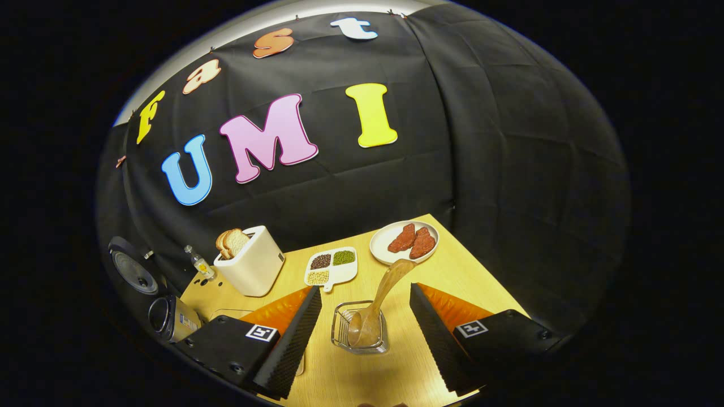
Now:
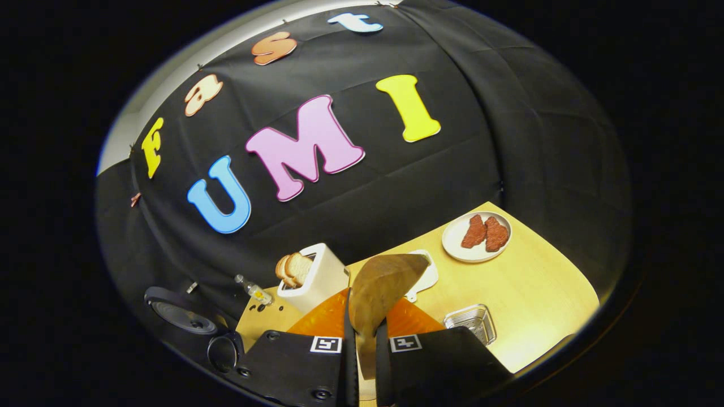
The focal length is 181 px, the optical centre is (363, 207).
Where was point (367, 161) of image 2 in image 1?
[319, 158]
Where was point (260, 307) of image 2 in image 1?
[203, 282]
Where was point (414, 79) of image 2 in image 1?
[384, 89]
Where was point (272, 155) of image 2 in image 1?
[239, 141]
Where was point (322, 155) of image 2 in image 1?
[280, 147]
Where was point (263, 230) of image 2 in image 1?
[218, 207]
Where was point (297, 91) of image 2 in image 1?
[276, 86]
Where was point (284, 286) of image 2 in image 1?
[221, 257]
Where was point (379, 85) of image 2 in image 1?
[348, 90]
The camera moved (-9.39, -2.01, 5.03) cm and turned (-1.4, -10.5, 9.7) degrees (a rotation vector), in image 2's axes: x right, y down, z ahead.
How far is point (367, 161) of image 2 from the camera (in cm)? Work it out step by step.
Same point in image 1: (319, 158)
Lens distortion: too large to triangulate
Depth by eye ≈ 61.8 cm
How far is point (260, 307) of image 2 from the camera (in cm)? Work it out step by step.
Same point in image 1: (203, 282)
Lens distortion: too large to triangulate
Depth by eye ≈ 57.9 cm
